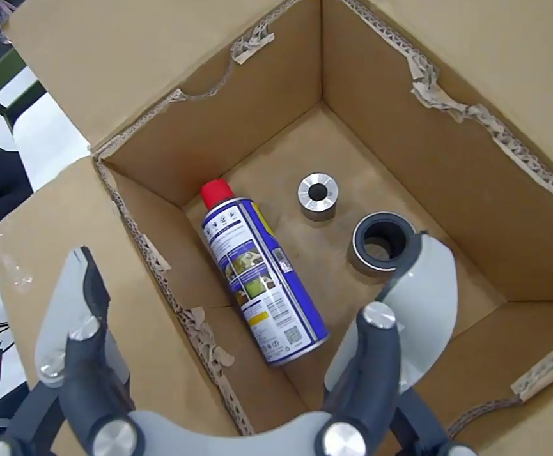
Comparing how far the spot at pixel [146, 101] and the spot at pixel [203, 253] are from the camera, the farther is the spot at pixel [203, 253].
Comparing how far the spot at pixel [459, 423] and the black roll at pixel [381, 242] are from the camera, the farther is the black roll at pixel [381, 242].
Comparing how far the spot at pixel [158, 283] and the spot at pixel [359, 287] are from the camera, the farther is the spot at pixel [359, 287].
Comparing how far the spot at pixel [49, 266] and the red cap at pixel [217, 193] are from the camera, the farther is the red cap at pixel [217, 193].
